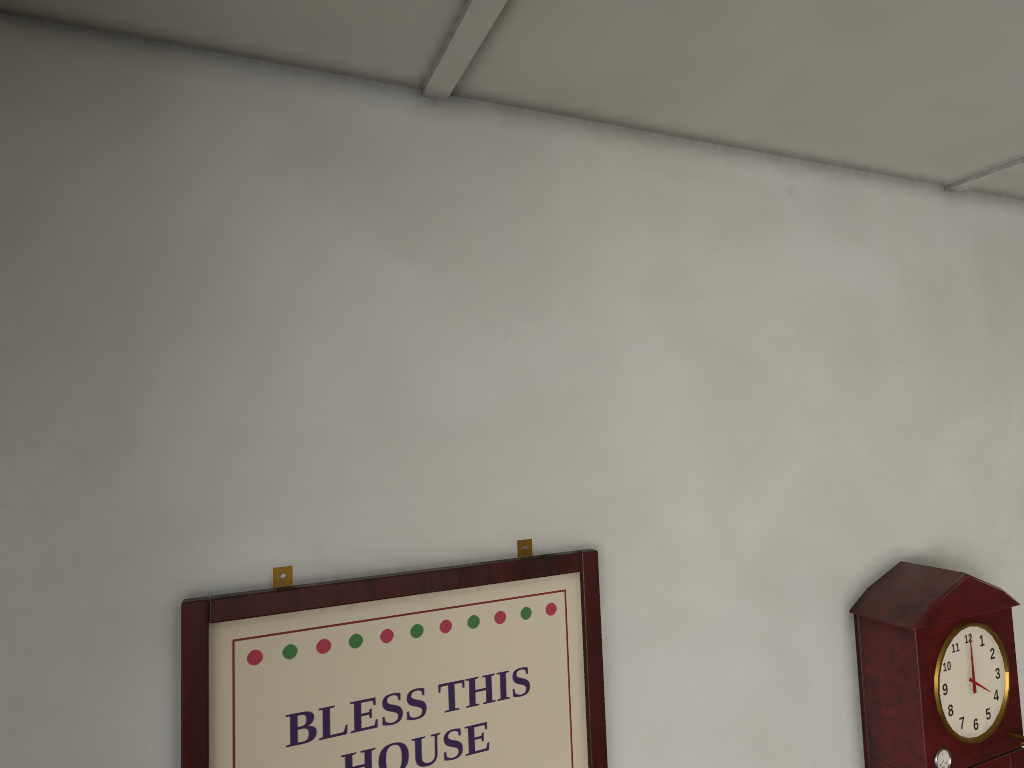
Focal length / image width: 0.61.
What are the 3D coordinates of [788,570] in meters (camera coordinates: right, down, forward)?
(0.510, 0.344, 1.169)

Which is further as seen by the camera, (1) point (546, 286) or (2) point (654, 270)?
(2) point (654, 270)

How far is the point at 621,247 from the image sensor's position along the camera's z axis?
1081mm

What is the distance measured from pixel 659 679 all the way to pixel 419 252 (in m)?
0.785

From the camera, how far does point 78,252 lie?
2.517 feet

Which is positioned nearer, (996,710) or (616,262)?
(616,262)

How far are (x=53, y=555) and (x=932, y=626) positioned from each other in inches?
53.42

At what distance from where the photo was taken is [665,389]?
1093mm

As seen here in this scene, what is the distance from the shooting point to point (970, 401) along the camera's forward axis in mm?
1419

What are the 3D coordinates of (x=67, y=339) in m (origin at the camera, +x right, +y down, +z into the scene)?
(-0.529, -0.053, 0.755)

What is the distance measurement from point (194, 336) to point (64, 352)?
140 mm

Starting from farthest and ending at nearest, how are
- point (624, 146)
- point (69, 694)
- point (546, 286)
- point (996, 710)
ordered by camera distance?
point (996, 710), point (624, 146), point (546, 286), point (69, 694)

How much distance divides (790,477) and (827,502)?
0.346 feet

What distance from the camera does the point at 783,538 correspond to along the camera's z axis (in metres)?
1.171

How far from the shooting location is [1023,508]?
146.4 centimetres

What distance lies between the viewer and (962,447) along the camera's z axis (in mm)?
1395

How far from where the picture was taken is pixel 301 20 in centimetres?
79.0

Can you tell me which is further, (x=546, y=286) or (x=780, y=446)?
(x=780, y=446)

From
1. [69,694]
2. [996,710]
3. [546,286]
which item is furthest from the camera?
[996,710]

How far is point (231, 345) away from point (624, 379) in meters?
0.603

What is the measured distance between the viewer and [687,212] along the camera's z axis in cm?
114.4

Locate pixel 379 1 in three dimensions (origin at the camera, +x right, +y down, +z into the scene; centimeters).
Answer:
(-15.9, -45.9, 76.1)

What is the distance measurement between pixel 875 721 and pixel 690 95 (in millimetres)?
1167
